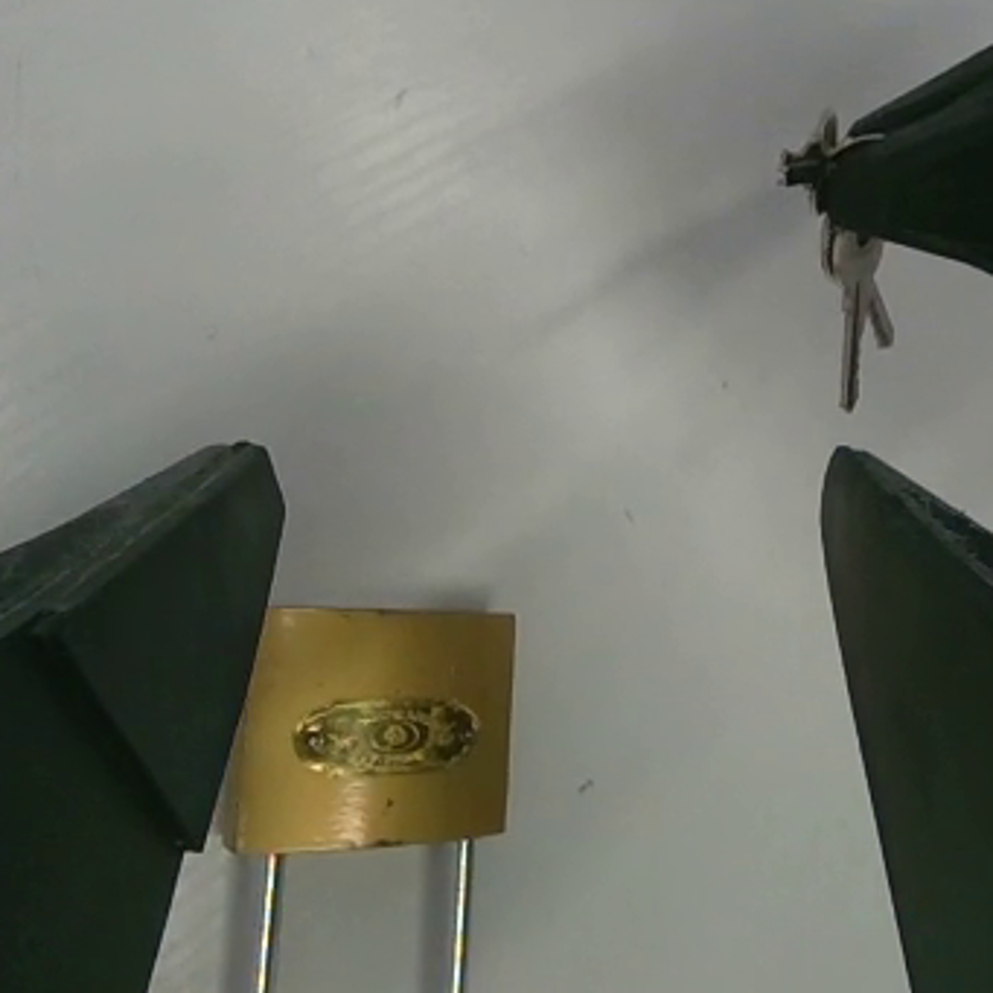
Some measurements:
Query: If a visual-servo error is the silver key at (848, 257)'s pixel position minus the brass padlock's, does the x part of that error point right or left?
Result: Right.
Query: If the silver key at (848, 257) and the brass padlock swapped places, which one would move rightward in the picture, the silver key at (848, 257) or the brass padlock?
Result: The brass padlock.
